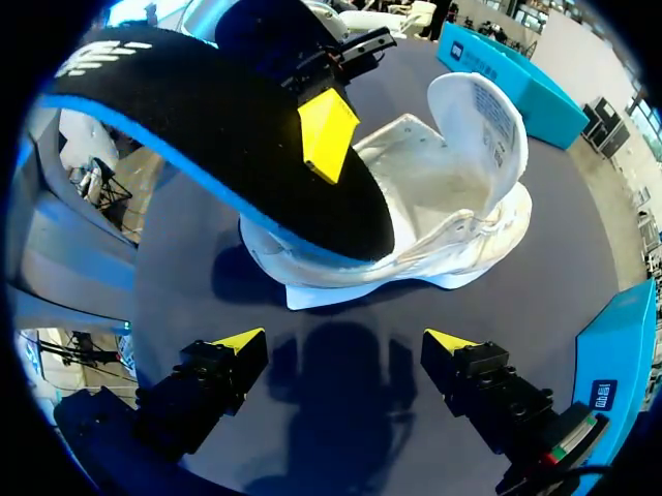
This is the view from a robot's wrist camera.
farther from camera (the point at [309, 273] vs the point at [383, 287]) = point at [383, 287]
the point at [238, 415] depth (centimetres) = 15.5
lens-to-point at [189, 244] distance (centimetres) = 21.3
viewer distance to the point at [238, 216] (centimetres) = 22.3
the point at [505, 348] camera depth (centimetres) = 17.6
